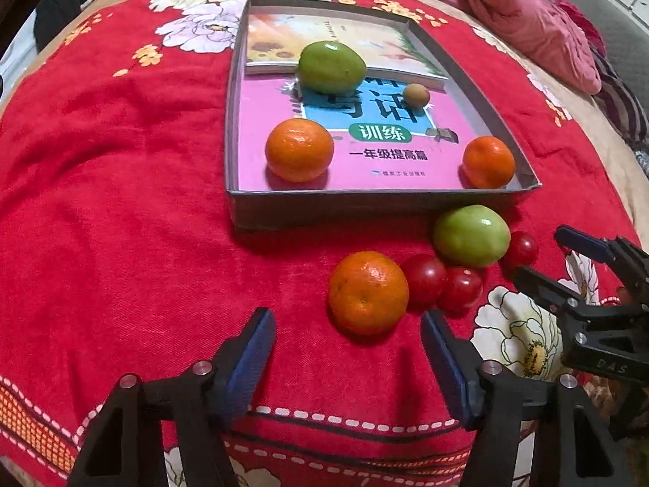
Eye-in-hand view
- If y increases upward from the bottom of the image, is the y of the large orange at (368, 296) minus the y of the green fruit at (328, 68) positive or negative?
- Negative.
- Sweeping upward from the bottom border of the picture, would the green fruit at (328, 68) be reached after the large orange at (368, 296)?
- Yes.
